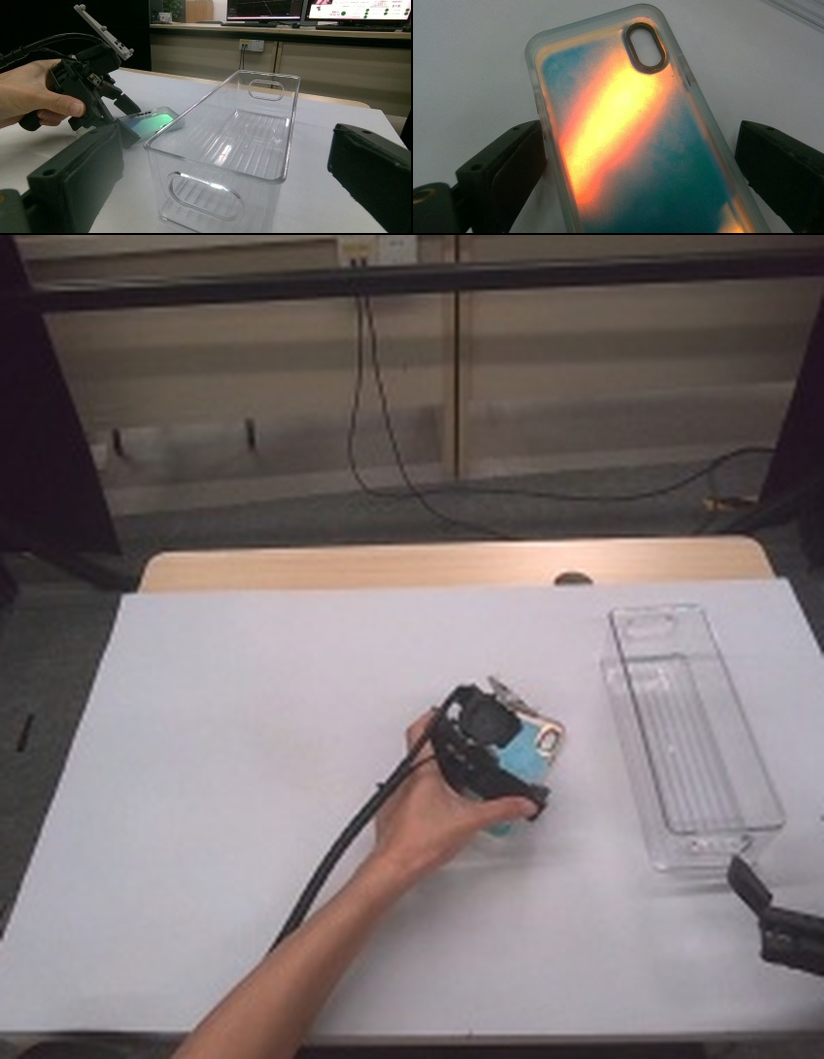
lens-to-phone case at (641, 131) distance (cm) = 10.1
the point at (793, 24) depth (from camera) (cm) = 12.1
Euclidean distance the point at (527, 89) to the phone case at (641, 131) (cm) = 6.2
proximity winner the point at (711, 40) vs the point at (640, 190) = point at (640, 190)
lens-to-point at (438, 120) distance (cm) = 10.1
the point at (583, 80) depth estimate (cm) = 10.9
